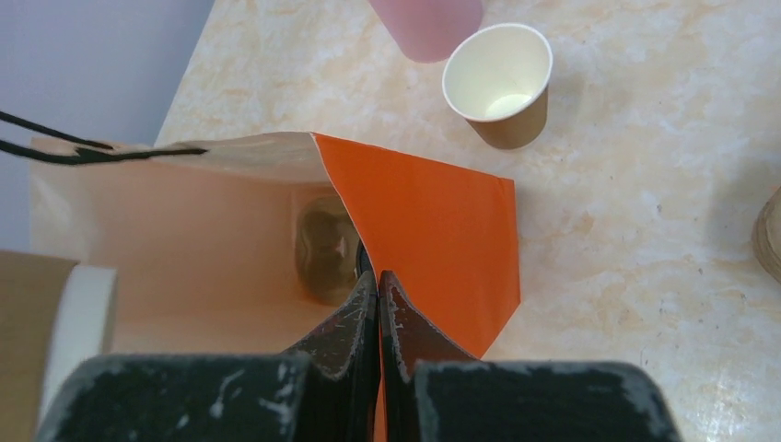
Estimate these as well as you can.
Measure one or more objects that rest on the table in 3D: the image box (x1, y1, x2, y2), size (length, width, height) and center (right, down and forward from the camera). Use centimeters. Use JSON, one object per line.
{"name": "brown paper cup", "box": [442, 23, 553, 149], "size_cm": [8.7, 8.5, 9.1], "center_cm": [10.3, -10.8, 36.1]}

